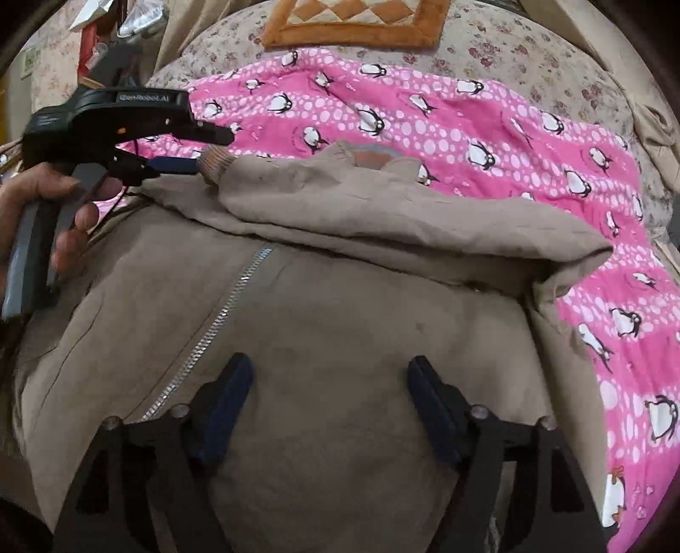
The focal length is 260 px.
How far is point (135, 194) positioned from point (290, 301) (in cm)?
23.2

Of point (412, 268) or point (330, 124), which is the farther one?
point (330, 124)

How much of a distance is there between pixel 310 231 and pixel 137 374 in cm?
12.9

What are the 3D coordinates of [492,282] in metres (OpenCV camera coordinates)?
(0.107, -0.005, 0.145)

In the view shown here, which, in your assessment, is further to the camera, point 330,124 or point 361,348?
point 330,124

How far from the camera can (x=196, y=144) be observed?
1.507 ft

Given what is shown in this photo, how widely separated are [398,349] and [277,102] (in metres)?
0.49

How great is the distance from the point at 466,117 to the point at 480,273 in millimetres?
340

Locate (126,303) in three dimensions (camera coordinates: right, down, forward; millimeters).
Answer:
(-119, 8, 120)

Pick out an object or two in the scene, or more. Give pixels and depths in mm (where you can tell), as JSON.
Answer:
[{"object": "pink penguin blanket", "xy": [488, 141], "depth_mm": 300}, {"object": "ribbed collar", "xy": [374, 155], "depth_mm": 343}, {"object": "zipper", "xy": [212, 327], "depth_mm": 116}, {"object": "floral bedspread", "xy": [531, 55]}, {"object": "tan zip-up jacket", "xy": [340, 332], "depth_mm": 122}, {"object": "orange quilted cushion", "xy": [352, 21]}]

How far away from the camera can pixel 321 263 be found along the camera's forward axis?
16.0cm

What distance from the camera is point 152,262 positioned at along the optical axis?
0.15m

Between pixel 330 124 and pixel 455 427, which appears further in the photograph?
pixel 330 124

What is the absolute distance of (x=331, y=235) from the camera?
0.16 meters

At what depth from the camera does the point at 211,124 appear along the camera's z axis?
15.3cm

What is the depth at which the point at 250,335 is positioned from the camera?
11.6cm

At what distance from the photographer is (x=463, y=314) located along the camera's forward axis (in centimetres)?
13.6

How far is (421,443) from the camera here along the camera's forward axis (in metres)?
0.08
